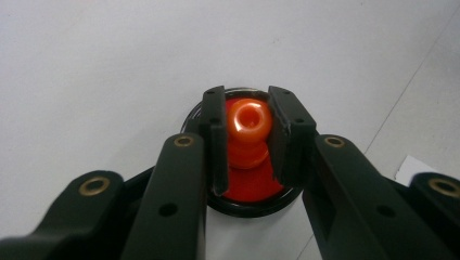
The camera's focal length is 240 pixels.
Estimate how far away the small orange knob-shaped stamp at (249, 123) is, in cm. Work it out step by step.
True span ≈ 3.0 cm
Opposite edges: (249, 99), (249, 168)
Span in pixels = 168 - 99 = 69 px
Depth = focal length · true span / span in pixels = 240 · 3.0 / 69 = 10.4 cm
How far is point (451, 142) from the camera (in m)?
0.141
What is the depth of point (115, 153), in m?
0.124
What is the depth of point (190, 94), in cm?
14.0
